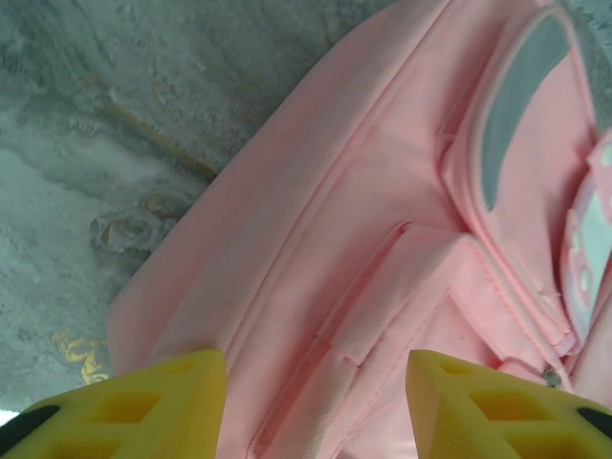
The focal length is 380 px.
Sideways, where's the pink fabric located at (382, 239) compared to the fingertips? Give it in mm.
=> That's 23 mm right.
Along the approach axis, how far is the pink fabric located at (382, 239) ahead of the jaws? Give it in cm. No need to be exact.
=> Around 5 cm to go.
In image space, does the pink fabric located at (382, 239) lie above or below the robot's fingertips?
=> In the photo, the pink fabric located at (382, 239) is above the robot's fingertips.
